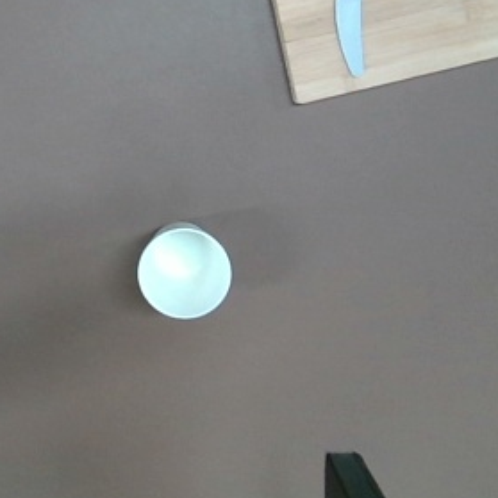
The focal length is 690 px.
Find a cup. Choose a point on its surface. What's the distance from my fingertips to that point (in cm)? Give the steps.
Where the fingertips would meet: at (121, 464), depth ≈ 16.4 cm
Cup: at (184, 265), depth ≈ 57.5 cm
Ahead = object depth - fingertip depth = 57.5 - 16.4 = 41.1 cm
Right of the fingertips ≈ 2.6 cm
Down from the fingertips ≈ -1.7 cm
Straight-line distance = sqrt(ahead^2 + right^2 + down^2) = sqrt(41.1^2 + 2.6^2 + (-1.7)^2) = 41.2 cm
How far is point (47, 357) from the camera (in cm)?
66.8
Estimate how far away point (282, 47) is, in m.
0.614
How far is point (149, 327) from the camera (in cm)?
66.5
